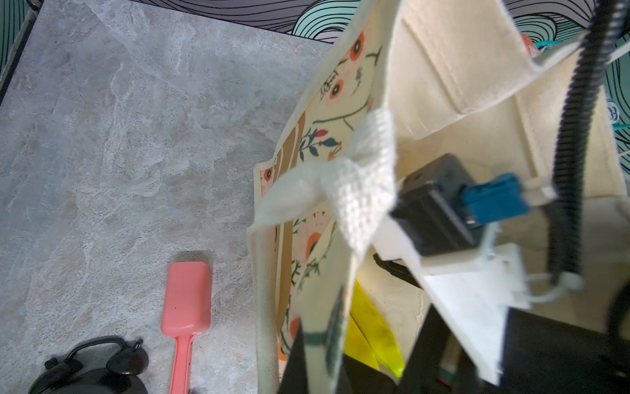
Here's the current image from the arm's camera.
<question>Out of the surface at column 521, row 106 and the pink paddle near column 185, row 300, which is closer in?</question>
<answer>The surface at column 521, row 106</answer>
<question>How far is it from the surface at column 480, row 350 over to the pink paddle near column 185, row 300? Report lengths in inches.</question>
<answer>Roughly 10.7 inches</answer>
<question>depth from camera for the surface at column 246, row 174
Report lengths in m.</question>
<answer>Roughly 0.351 metres</answer>
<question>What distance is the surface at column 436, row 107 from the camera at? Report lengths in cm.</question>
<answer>Roughly 12.9 centimetres</answer>
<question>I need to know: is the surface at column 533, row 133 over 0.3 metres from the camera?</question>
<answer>No</answer>
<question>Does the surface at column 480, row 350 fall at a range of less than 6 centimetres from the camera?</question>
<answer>No</answer>
